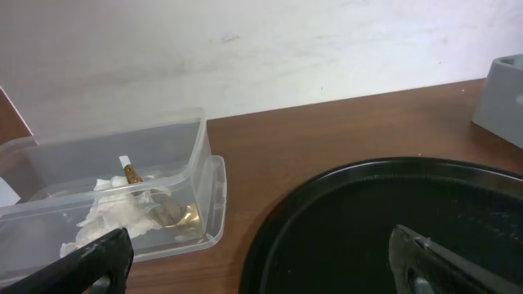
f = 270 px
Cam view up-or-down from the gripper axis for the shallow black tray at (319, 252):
down
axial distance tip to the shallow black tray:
5 in
